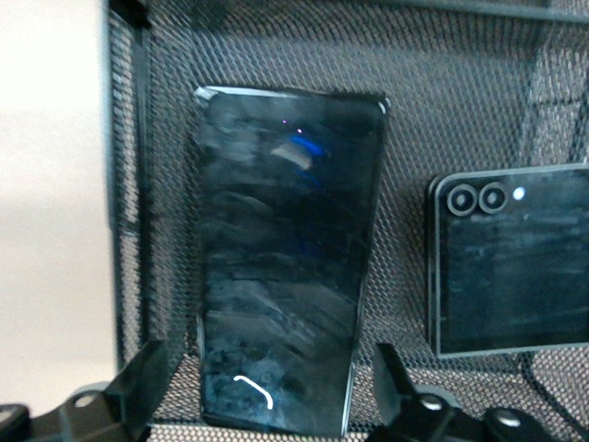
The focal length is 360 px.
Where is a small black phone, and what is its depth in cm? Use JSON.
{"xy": [512, 258], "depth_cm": 15.0}
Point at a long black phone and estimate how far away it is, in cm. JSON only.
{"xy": [282, 261], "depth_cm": 15.9}
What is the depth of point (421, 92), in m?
0.269
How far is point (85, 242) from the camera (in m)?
0.291
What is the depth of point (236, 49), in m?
0.261
